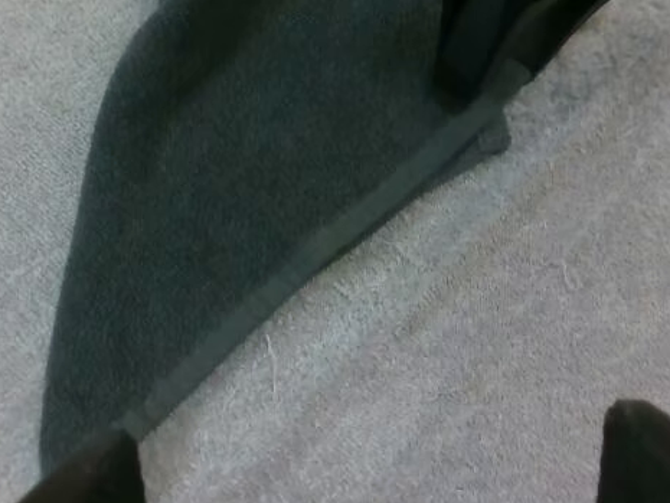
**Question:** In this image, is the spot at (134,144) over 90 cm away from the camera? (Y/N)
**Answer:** N

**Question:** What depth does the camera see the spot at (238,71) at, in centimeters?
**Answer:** 40.9

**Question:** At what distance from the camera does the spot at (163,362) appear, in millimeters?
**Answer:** 367

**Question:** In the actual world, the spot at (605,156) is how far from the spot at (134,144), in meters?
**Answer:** 0.212

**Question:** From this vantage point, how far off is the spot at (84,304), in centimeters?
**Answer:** 37.5

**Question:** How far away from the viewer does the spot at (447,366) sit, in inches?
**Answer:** 14.4

